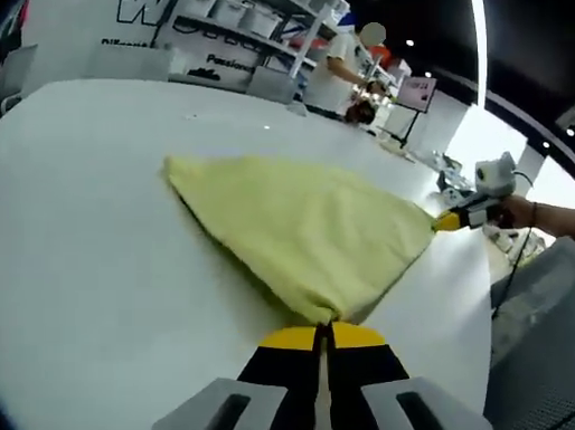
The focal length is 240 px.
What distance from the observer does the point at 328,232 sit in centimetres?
21.4

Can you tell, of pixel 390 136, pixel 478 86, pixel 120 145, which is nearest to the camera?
pixel 120 145

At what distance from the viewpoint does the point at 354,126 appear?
1805mm

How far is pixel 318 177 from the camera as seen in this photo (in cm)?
33.5

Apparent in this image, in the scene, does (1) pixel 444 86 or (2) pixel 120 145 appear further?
(1) pixel 444 86

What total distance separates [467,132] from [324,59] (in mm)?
5116

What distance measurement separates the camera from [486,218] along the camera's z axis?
294 millimetres

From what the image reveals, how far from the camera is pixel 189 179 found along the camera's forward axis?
0.212 m

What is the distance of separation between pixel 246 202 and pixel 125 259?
115 millimetres

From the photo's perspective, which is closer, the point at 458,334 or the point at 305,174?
the point at 458,334

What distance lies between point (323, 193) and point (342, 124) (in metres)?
1.430

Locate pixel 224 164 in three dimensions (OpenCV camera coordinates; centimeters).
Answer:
(-7.2, -5.6, 25.9)

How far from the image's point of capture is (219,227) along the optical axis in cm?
16.8

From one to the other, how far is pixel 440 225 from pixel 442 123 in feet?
20.244

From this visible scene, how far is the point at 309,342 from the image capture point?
0.088 m

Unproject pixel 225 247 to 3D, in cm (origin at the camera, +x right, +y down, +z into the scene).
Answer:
(-4.5, 2.3, 16.6)

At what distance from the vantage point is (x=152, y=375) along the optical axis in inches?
2.98

